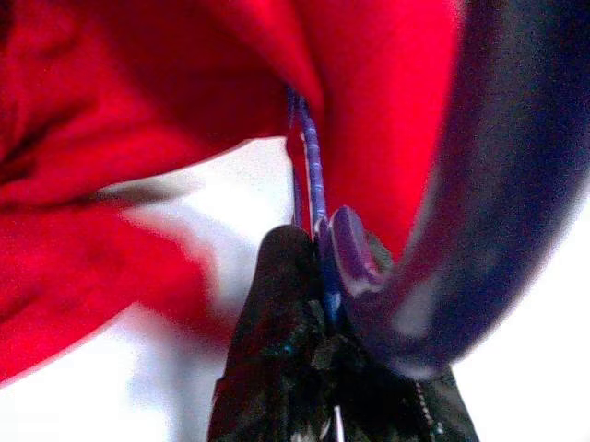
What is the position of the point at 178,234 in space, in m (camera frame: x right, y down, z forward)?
(-0.079, 0.012, 0.250)

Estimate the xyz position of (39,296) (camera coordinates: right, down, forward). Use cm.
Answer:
(-13.3, 4.1, 19.2)

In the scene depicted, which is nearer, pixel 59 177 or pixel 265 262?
pixel 265 262

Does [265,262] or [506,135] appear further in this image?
[265,262]

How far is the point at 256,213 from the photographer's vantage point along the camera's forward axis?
0.289 meters

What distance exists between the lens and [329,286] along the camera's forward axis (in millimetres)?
69

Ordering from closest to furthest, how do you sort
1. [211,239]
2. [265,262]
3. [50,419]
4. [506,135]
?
[506,135], [265,262], [50,419], [211,239]

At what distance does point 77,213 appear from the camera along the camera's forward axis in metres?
0.224

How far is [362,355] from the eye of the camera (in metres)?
0.058

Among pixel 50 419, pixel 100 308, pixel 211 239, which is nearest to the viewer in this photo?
pixel 50 419

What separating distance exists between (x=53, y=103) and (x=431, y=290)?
21.3 cm

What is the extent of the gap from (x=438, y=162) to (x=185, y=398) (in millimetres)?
187

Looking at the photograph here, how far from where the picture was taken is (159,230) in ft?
0.808

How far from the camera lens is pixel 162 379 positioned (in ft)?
0.611

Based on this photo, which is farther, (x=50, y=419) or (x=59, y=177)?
(x=59, y=177)

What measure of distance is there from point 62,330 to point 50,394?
3.1 centimetres

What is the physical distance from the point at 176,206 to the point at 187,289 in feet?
0.228

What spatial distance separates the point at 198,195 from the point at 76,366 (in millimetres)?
140

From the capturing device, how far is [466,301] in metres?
0.042

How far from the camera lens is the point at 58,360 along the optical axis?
0.178 meters

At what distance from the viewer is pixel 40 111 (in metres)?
0.191

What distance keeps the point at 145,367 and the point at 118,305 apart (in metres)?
0.039

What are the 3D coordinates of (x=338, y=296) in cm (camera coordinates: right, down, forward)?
(0.8, 1.4, 6.6)
